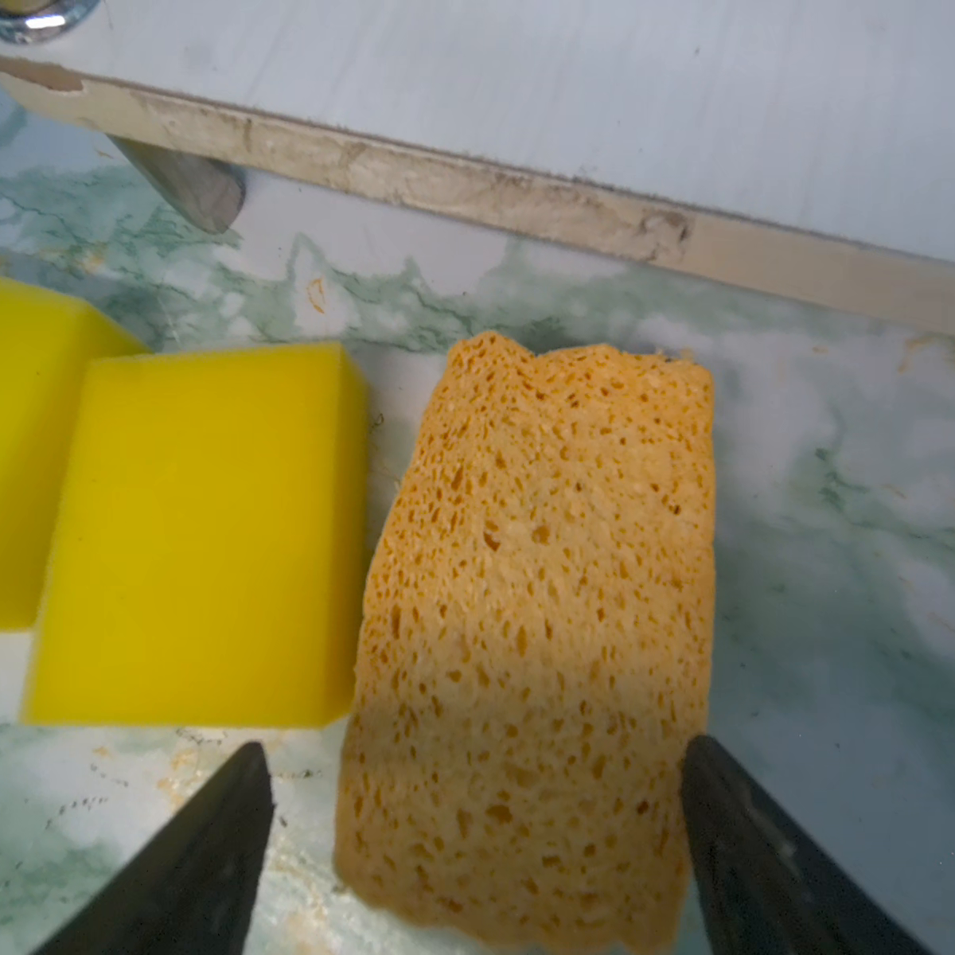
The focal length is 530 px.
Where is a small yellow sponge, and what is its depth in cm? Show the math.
Pixel: (201, 608)
Opposite edges: (193, 724), (198, 353)
Apparent span = √((198 − 193)² + (724 − 353)²) = 371 px
Physical span ≈ 8.4 cm
Distance from the camera = focal length × physical span / apparent span = 530 × 8.4 / 371 = 12.0 cm
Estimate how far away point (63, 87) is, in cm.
12.0
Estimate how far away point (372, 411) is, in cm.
15.7
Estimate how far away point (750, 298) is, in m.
0.153
